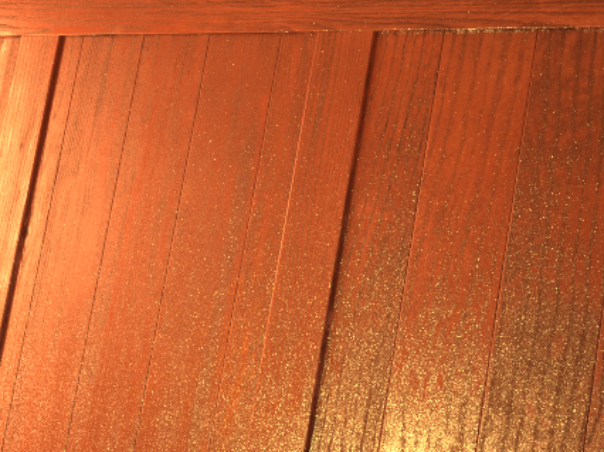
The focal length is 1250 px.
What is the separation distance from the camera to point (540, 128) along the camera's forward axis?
1998 mm

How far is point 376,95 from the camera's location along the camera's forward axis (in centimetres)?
220

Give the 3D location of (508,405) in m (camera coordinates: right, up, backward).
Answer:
(0.32, -0.28, -1.95)

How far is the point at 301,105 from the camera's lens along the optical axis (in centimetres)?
229

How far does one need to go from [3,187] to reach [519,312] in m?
1.25

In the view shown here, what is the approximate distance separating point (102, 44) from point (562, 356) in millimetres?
1225

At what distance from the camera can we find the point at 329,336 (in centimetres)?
216

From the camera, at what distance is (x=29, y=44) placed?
274cm

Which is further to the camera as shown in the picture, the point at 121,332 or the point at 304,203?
the point at 121,332

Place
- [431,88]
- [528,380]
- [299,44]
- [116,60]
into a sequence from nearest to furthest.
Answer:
[528,380], [431,88], [299,44], [116,60]

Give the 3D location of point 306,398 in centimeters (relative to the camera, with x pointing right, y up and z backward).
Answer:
(1, -30, -216)

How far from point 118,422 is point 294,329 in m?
0.44

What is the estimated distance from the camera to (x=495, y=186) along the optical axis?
2.03 m

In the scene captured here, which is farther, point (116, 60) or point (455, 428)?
point (116, 60)

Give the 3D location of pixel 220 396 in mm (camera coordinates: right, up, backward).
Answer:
(-146, -306, -2276)

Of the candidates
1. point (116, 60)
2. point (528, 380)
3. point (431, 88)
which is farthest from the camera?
point (116, 60)

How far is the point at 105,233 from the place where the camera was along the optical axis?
2.52 metres

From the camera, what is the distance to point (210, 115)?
2412 mm

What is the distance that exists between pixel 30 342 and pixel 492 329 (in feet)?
3.43

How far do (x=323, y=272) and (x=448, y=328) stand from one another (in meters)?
0.26

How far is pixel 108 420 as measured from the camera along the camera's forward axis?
2.42 meters

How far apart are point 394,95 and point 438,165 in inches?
6.3

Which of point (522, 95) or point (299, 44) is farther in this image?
point (299, 44)
